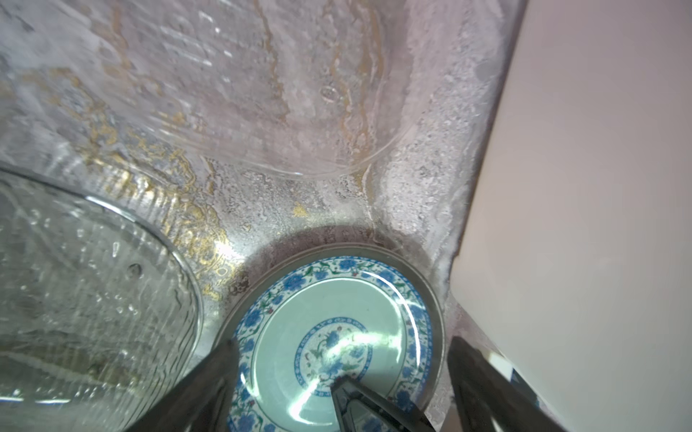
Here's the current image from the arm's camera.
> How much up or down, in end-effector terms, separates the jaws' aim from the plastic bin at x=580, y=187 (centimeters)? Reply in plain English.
Offset is 5.0 centimetres up.
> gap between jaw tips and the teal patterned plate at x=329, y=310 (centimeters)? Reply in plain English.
It measures 6.5 centimetres.
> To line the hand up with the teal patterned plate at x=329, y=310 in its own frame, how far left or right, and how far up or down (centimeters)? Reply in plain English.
It's 0.8 centimetres left and 3.7 centimetres down.
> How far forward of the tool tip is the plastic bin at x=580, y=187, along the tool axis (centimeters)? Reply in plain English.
Roughly 3.5 centimetres ahead of the tips.
